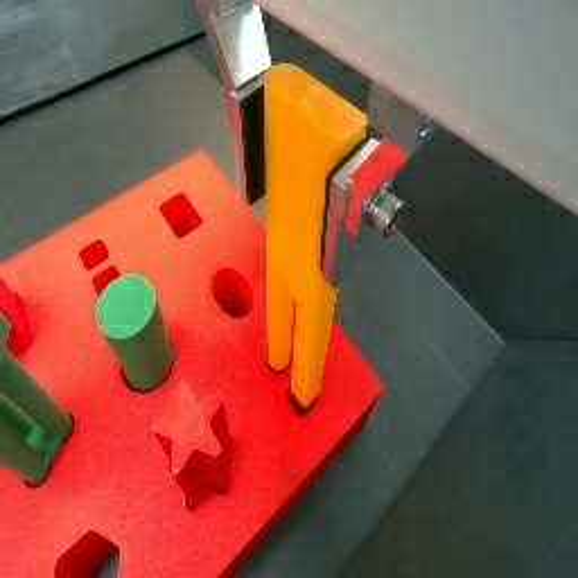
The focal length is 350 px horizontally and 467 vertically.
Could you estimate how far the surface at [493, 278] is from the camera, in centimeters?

30.4 centimeters or so.

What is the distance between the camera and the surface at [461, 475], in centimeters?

Roughly 23.2 centimeters.

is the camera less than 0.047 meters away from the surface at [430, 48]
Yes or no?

No.

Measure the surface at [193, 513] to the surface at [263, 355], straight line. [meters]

About 0.084 meters apart.

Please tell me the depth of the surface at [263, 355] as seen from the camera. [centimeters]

24.1 centimeters.

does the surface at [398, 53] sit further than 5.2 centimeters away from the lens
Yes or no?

Yes.

